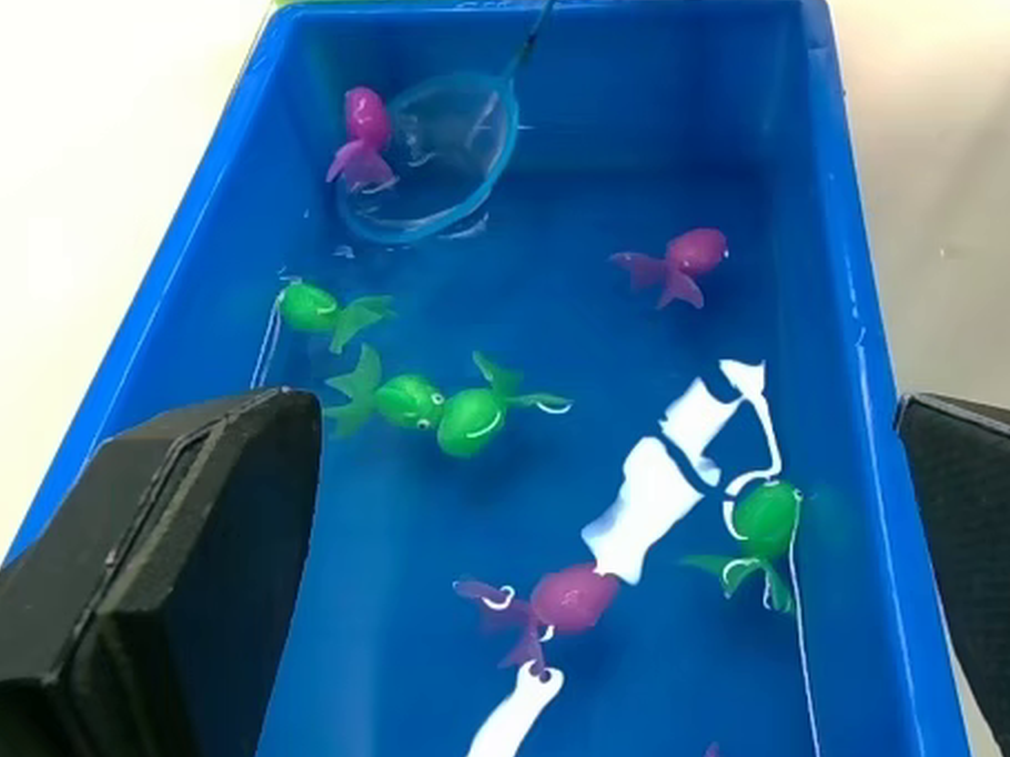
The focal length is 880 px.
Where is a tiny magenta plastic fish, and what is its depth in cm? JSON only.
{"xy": [360, 165], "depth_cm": 31.0}
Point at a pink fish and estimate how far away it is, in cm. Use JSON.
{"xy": [700, 249], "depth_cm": 28.7}
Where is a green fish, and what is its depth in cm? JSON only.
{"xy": [309, 309], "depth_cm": 27.9}
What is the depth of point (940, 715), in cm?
15.1
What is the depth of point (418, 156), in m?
0.33
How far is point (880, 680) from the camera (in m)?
0.17
